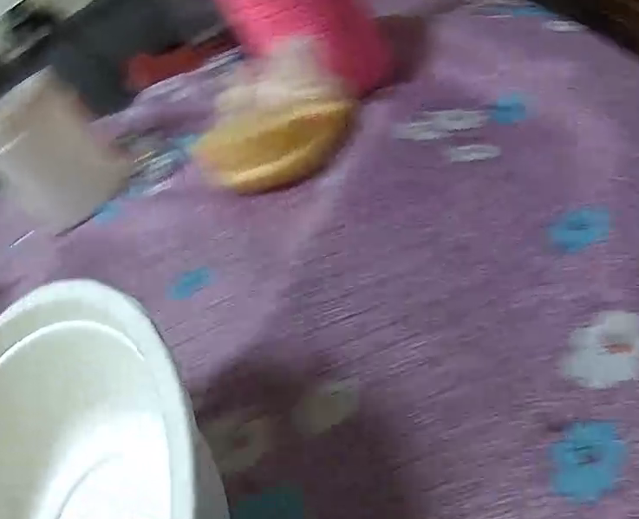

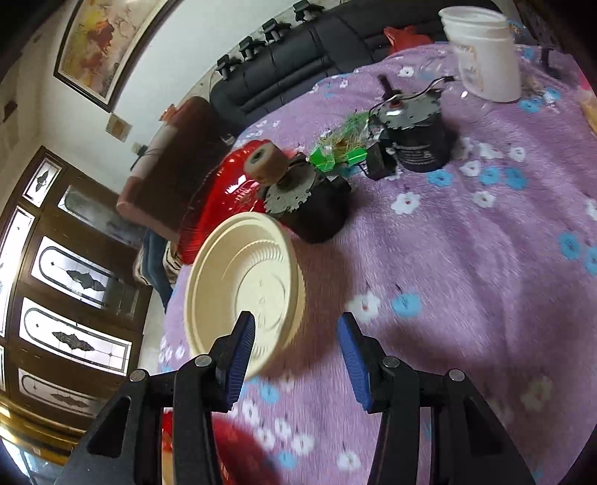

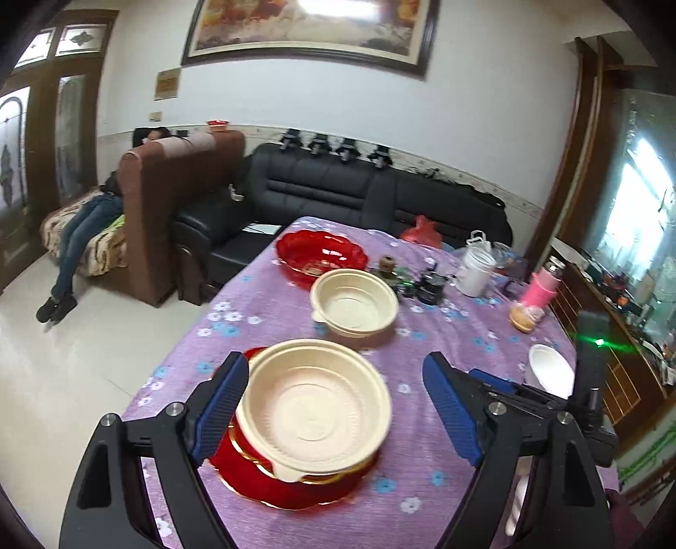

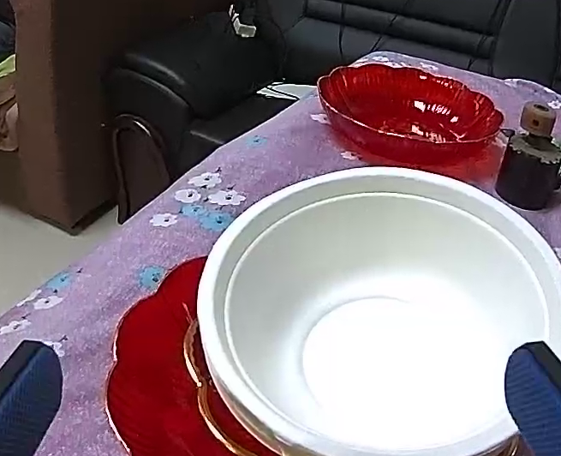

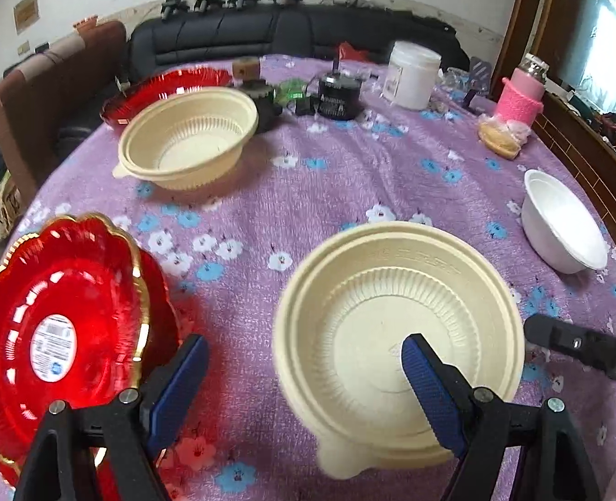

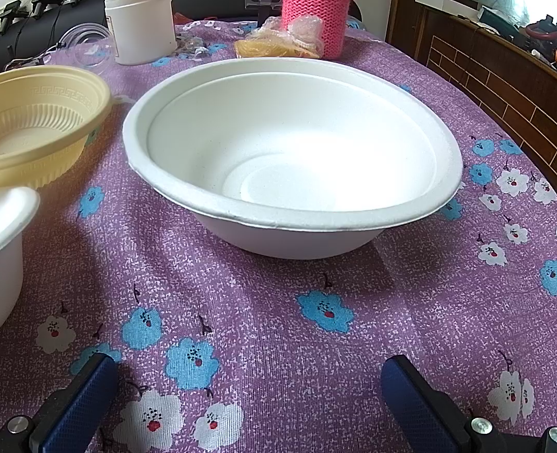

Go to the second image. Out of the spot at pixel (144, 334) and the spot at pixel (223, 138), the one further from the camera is the spot at pixel (144, 334).
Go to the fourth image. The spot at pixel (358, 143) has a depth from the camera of 0.52m.
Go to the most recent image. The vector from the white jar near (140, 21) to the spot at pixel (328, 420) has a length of 0.39m.
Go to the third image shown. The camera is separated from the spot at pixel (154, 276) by 1.21m.
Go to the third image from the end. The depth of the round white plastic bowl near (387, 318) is 0.25m.
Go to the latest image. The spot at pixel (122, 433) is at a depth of 0.08m.
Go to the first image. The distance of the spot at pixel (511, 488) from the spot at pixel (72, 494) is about 0.15m.
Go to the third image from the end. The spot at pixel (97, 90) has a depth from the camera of 1.41m.
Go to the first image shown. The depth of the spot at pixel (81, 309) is 0.15m.
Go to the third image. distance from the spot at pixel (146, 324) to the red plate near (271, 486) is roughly 1.45m
